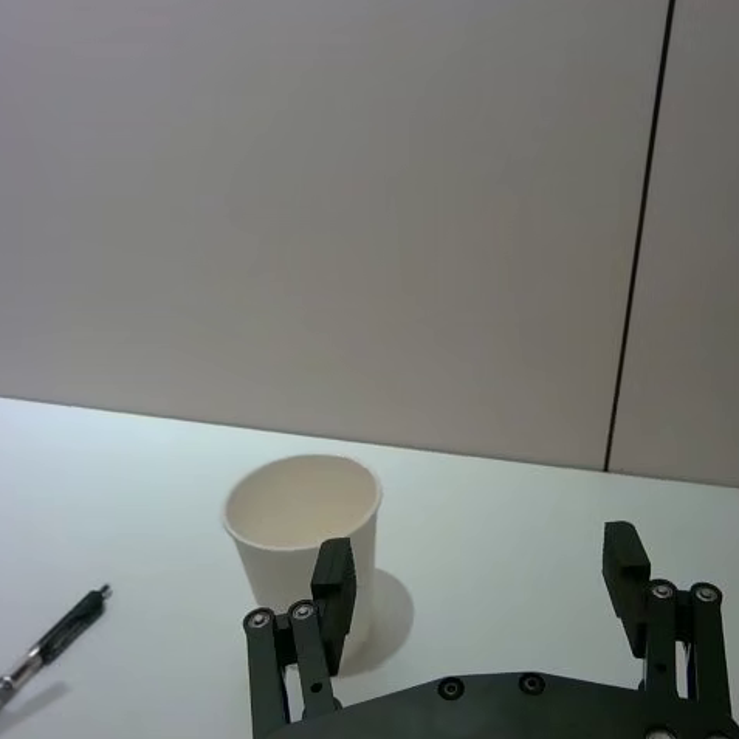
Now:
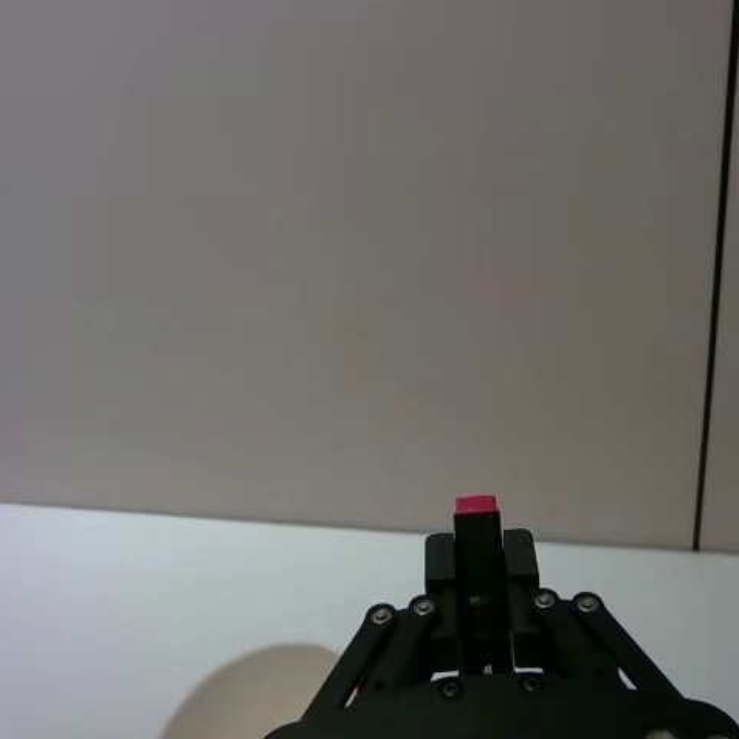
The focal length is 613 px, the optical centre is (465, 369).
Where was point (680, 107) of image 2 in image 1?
[669, 201]
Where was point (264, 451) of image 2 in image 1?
[329, 421]
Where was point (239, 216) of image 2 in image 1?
[363, 234]
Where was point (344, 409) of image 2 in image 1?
[403, 391]
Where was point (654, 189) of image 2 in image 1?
[649, 251]
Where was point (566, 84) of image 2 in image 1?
[600, 177]
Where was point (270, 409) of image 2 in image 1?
[344, 386]
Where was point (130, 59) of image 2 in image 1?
[321, 123]
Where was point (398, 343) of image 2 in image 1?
[456, 341]
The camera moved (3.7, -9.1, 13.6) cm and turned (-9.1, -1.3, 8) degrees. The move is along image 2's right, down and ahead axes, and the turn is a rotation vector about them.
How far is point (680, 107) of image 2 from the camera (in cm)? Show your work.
Match in image 1: (669, 201)
Lens distortion: small
Corrected for the turn = (669, 201) rotated by (9.1, 1.3, -8) degrees = (664, 59)
Shift in y = 59 - 107 = -48 px
Pixels from centre = 59 - 369 = -310 px
Depth = (focal length × move down - pixels from centre × move ahead) / shift = (613 × (-9.1) - (-310) × 13.6) / (-48) = (-5578.3 - (-4216)) / (-48) = -1362.3 / (-48) = 28.4 cm
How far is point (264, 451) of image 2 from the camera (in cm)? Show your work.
Match in image 1: (329, 421)
Lens distortion: small
Corrected for the turn = (329, 421) rotated by (9.1, 1.3, -8) degrees = (346, 341)
Shift in y = 341 - 451 = -110 px
Pixels from centre = 341 - 369 = -28 px
Depth = (focal length × move down - pixels from centre × move ahead) / shift = (613 × (-9.1) - (-28) × 13.6) / (-110) = (-5578.3 - (-380.8)) / (-110) = -5197.5 / (-110) = 47.2 cm
